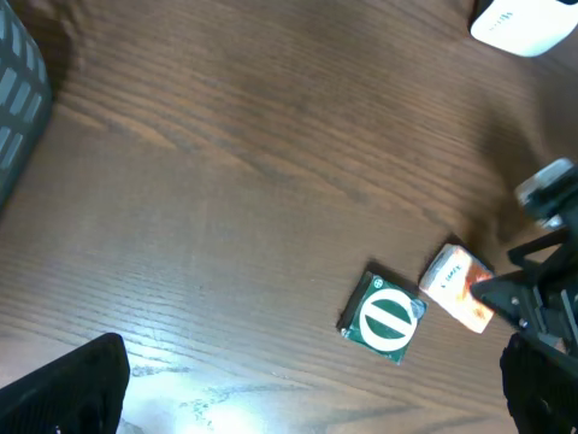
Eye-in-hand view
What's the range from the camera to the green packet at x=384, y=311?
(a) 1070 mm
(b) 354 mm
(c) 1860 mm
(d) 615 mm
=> b
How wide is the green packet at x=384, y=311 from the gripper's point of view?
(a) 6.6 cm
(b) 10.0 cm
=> a
